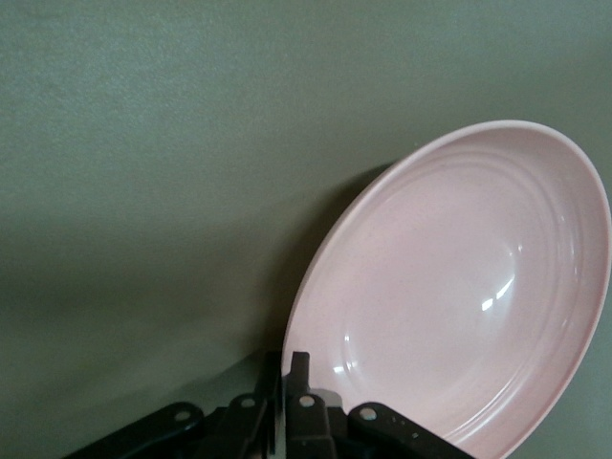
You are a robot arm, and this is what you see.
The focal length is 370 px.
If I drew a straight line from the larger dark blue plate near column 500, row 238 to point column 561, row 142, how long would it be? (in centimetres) can't see any larger dark blue plate
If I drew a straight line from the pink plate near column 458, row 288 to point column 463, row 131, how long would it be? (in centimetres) 7.9
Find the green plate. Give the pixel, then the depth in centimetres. not found
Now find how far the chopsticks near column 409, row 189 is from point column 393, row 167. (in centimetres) not in the image
